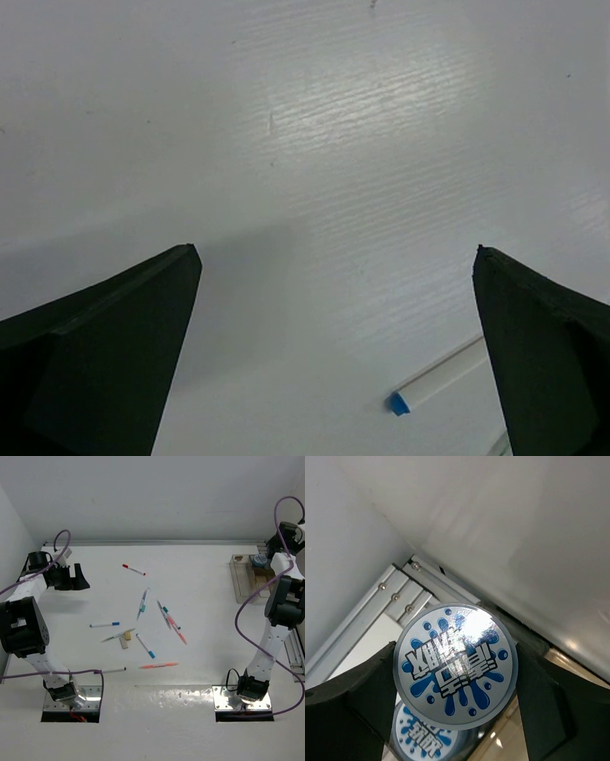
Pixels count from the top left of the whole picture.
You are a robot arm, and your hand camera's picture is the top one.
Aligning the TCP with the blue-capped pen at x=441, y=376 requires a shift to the right.
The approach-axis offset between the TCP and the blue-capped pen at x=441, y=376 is 2.1 cm.
